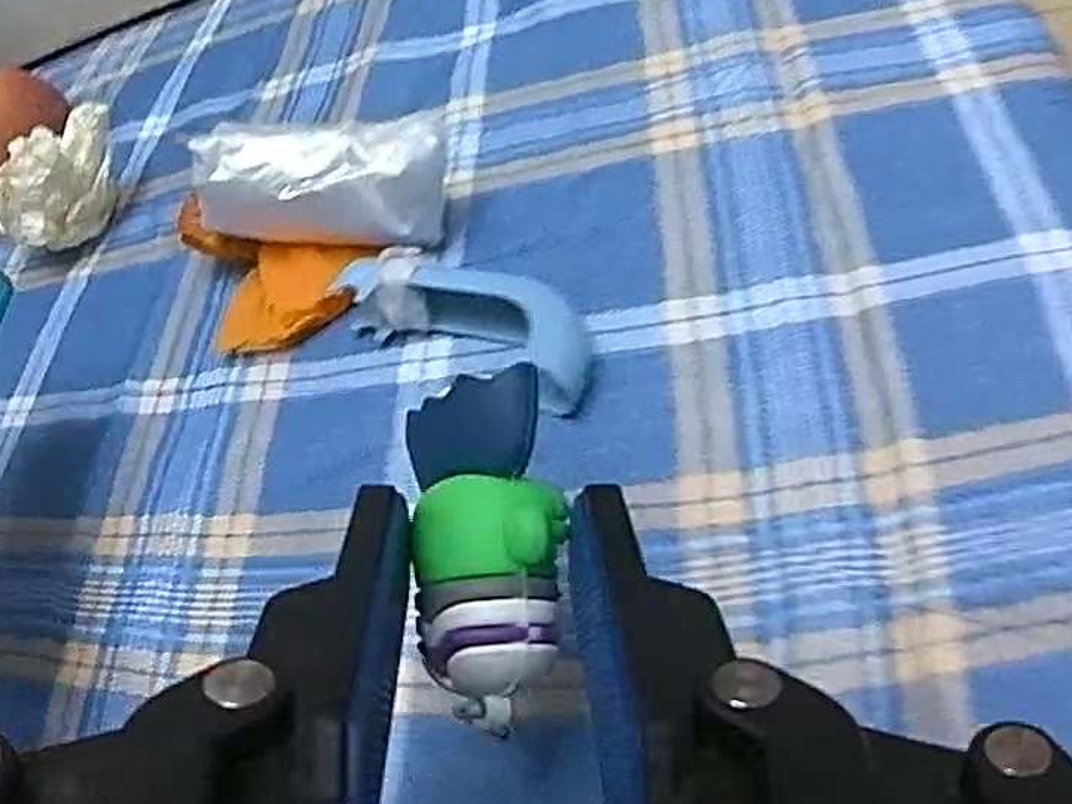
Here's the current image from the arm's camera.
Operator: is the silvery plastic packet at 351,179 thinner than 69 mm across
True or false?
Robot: true
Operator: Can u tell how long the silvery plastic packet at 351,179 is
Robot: About 6.8 cm, I think.
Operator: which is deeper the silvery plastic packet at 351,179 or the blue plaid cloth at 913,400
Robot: The silvery plastic packet is the more distant one.
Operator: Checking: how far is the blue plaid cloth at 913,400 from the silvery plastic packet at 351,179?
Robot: The distance is about 14.7 cm.
